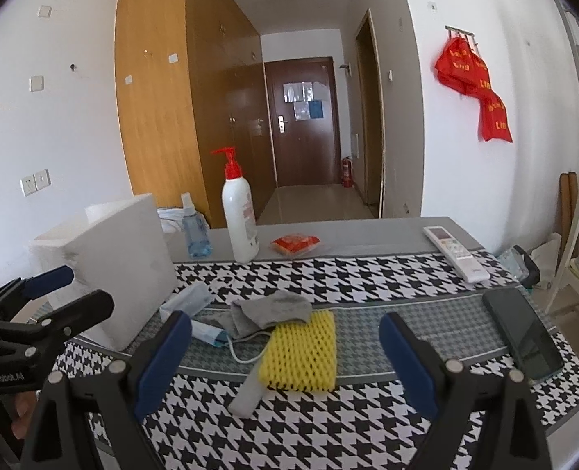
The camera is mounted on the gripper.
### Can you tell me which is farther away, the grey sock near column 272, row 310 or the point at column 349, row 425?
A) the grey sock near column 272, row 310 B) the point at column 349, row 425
A) the grey sock near column 272, row 310

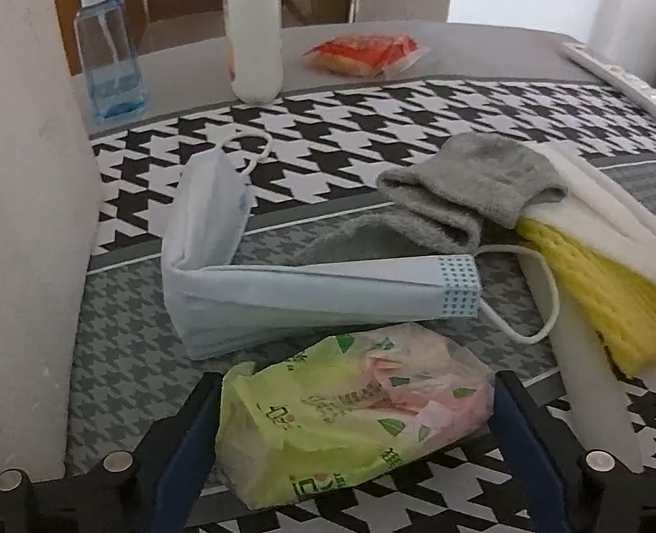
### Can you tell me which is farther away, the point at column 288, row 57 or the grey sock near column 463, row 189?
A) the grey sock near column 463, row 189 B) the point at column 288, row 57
B) the point at column 288, row 57

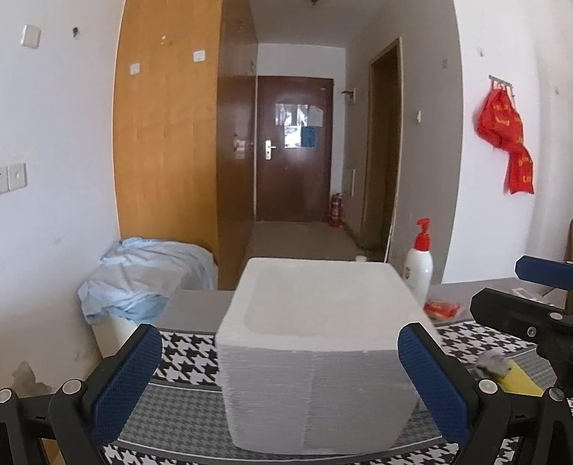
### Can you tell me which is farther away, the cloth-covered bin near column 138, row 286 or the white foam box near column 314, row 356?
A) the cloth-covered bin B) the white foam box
A) the cloth-covered bin

